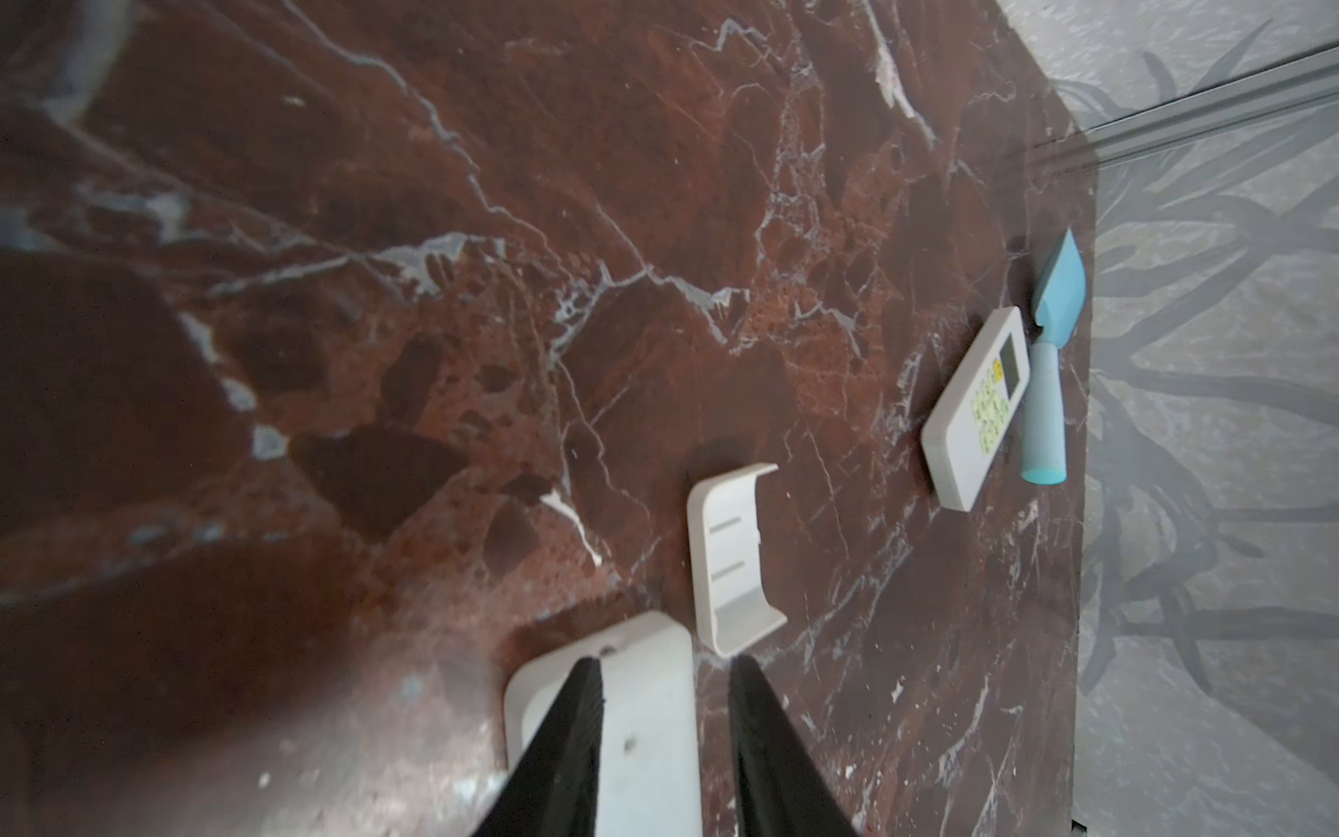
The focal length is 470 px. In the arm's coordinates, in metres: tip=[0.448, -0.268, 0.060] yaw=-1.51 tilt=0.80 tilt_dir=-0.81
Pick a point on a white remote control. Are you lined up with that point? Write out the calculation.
White remote control: at (973, 411)
Going straight down, the gripper lands at: (559, 615)
Gap right in the image ≈ 0.239 m
Gap up in the image ≈ 0.057 m
Image right, in the arm's axes = (cos(yaw), sin(yaw)) = (cos(-1.51), sin(-1.51)) = (0.061, -0.998)
Image up, in the arm's axes = (-sin(yaw), cos(yaw)) = (0.998, 0.061)
Move = gap right × image right + gap up × image up = 0.239 × (0.061, -0.998) + 0.057 × (0.998, 0.061) = (0.071, -0.235) m
Goal = tip + move = (0.448, -0.268) + (0.071, -0.235) = (0.519, -0.503) m
Length of the move = √(0.071² + (-0.235)²) = 0.245 m
Lined up (within 0.02 m)? 0.245 ≥ 0.02, so no
